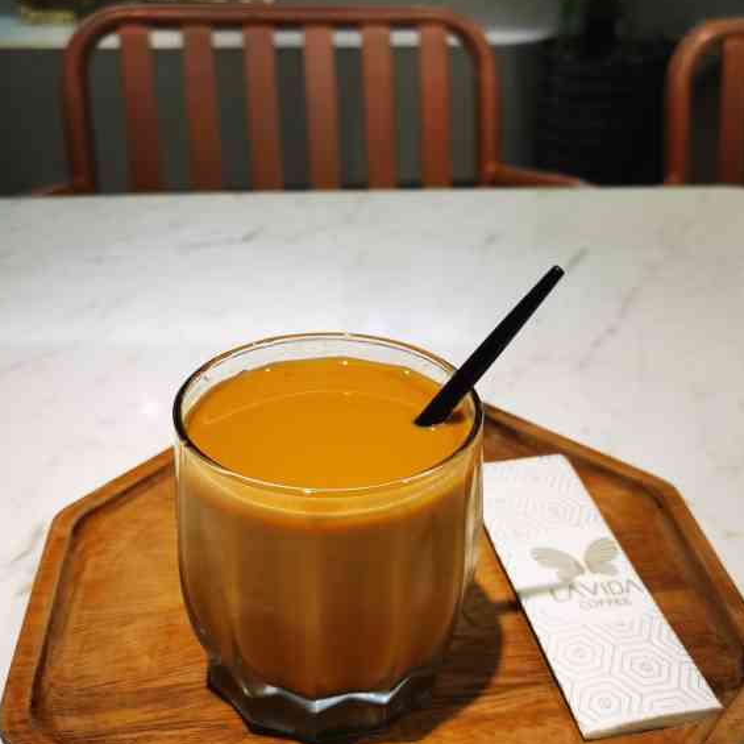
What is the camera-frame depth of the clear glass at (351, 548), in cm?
27.4
